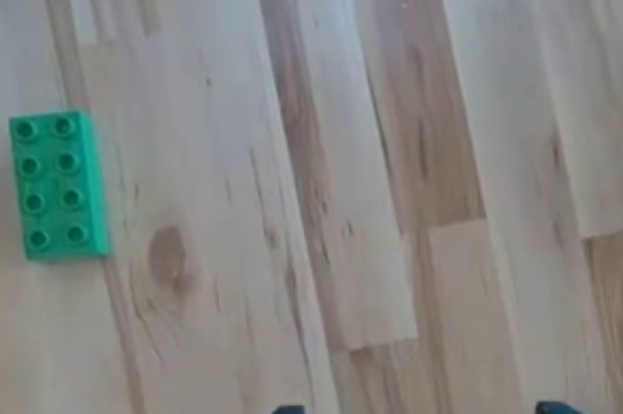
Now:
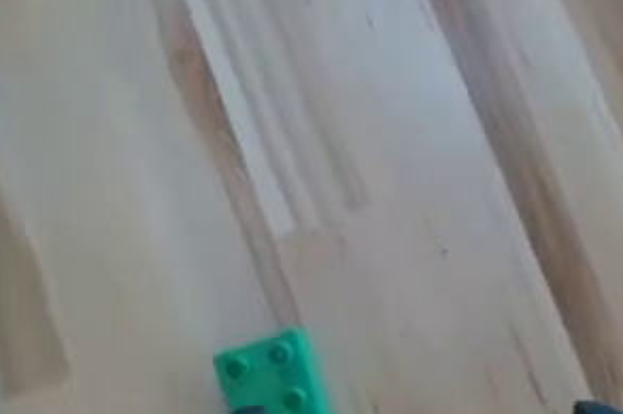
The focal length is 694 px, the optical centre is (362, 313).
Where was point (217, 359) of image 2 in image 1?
[12, 120]
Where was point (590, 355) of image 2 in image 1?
[302, 179]
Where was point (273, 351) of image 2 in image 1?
[59, 123]
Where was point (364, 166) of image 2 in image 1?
[162, 4]
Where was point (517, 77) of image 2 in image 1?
out of view
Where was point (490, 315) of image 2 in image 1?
[236, 136]
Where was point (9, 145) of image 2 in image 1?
out of view
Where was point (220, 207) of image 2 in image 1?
[38, 9]
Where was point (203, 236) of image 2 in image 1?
[19, 29]
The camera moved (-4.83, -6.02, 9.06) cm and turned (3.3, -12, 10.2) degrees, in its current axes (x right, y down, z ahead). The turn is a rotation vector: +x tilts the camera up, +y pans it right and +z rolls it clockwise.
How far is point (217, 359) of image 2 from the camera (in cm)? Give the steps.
In image 1: (12, 120)
Lens distortion: small
Without the rotation = (12, 120) rotated by (-3.3, 12, -10.2) degrees = (159, 223)
Parallax in y = 223 - 359 = -136 px
Pixels from centre = 223 - 313 = -90 px
Depth = (focal length * move down - pixels from centre * move ahead) / parallax = (694 * (-6.02) - (-90) * 9.06) / (-136) = (-4177.88 - (-815.4)) / (-136) = -3362.48 / (-136) = 24.7 cm
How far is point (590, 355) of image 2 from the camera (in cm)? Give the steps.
In image 1: (302, 179)
Lens distortion: small
Without the rotation = (302, 179) rotated by (-3.3, 12, -10.2) degrees = (428, 220)
Parallax in x = 428 - 590 = -162 px
Pixels from centre = 428 - 362 = 66 px
Depth = (focal length * move right - pixels from centre * move ahead) / parallax = (694 * (-4.83) - 66 * 9.06) / (-162) = (-3352.02 - 597.96) / (-162) = -3949.98 / (-162) = 24.4 cm
